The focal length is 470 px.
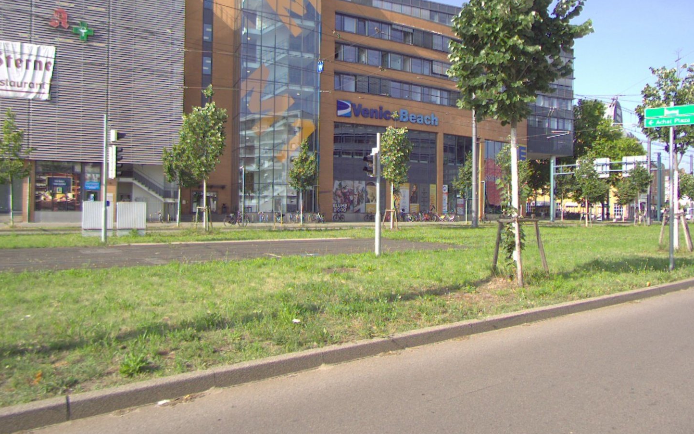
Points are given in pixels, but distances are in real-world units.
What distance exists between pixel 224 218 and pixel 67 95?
15324 millimetres

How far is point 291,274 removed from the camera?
9242mm

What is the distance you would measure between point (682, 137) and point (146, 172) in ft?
121

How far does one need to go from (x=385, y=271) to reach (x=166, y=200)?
119ft

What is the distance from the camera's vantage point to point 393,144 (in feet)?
91.0

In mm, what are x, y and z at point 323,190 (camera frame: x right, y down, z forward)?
(-2524, -2760, 50908)

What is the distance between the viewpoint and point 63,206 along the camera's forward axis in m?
36.0

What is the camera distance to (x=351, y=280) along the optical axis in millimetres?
8623

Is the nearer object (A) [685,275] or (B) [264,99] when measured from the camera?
(A) [685,275]

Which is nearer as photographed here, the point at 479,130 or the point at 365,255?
the point at 365,255

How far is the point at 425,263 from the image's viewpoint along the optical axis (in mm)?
10917

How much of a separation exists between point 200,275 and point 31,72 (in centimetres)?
3485

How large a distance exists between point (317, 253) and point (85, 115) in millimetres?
31363

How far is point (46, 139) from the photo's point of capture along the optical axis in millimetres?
34843

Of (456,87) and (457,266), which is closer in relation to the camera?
(456,87)

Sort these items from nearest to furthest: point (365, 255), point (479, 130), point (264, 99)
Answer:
point (365, 255) → point (264, 99) → point (479, 130)

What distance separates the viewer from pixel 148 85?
3965 cm

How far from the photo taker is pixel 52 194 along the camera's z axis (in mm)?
35653

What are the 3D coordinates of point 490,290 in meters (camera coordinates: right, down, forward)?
(2.23, 1.09, 7.55)

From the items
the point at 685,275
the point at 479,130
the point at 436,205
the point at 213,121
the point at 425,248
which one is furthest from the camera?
the point at 479,130

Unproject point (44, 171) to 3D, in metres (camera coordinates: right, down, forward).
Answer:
(-23.33, -3.38, 35.39)

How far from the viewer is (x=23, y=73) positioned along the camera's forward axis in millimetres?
33943

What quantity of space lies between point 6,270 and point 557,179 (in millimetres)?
63503
